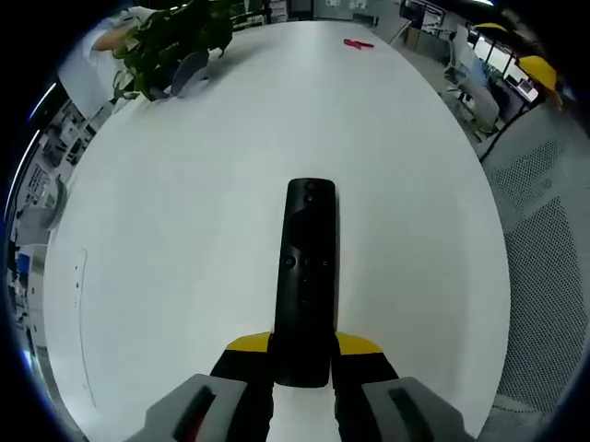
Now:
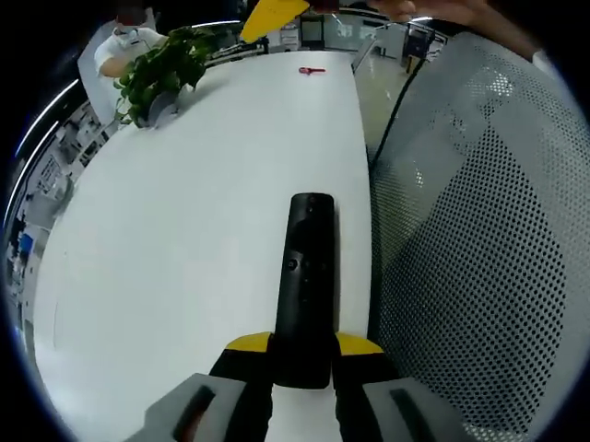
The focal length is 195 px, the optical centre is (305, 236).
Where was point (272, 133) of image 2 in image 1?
[393, 120]
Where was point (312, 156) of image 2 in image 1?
[449, 161]
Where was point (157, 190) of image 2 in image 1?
[253, 184]
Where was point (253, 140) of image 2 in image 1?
[378, 126]
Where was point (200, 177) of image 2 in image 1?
[339, 169]
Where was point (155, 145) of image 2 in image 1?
[196, 118]
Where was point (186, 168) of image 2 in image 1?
[298, 151]
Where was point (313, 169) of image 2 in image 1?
[458, 179]
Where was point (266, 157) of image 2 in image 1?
[412, 155]
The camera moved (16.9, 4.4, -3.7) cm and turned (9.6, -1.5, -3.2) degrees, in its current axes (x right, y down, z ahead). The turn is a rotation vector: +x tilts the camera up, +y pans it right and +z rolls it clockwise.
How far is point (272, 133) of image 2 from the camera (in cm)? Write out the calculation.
Match in image 1: (393, 120)
Lens distortion: too large to triangulate
Estimated depth ≈ 24.7 cm
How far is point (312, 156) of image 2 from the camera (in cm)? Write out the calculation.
Match in image 1: (449, 161)
Lens distortion: too large to triangulate
Estimated depth ≈ 21.4 cm
